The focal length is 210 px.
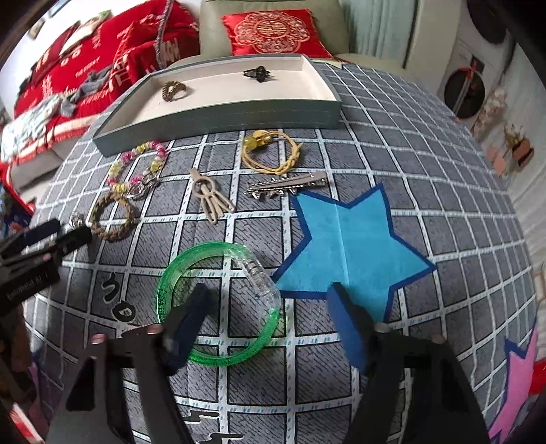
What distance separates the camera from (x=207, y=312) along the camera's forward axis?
0.388 ft

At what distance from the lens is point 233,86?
25.6 centimetres

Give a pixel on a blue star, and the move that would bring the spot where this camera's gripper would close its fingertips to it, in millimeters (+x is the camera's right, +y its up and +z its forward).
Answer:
[348, 246], offset (55, 27, 8)

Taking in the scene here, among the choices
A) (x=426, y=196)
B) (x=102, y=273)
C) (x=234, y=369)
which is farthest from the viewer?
(x=426, y=196)

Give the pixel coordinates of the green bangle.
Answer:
(219, 302)

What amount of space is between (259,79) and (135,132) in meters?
0.198

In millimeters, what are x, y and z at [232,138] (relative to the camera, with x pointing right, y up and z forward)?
(-35, 95, 194)

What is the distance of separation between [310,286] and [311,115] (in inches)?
6.43

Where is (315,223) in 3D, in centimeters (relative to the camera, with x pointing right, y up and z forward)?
(3.4, 0.7, 14.7)

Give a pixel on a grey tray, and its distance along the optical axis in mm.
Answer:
(218,118), 183 mm

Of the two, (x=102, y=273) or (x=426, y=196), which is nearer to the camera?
(x=102, y=273)

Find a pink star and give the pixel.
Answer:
(520, 379)

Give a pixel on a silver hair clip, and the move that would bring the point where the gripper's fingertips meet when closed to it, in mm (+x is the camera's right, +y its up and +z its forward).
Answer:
[286, 186], offset (14, 72, 28)

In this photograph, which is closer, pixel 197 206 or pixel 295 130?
pixel 197 206

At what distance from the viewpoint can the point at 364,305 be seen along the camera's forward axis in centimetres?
11.8

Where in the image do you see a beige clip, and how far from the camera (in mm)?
(211, 196), 157 mm

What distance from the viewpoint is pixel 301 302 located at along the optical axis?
0.121 m

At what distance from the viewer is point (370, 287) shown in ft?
0.405

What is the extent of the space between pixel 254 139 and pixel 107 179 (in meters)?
0.160

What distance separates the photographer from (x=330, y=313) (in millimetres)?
110

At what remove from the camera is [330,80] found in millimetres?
278

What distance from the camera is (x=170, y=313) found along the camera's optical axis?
8.2 cm
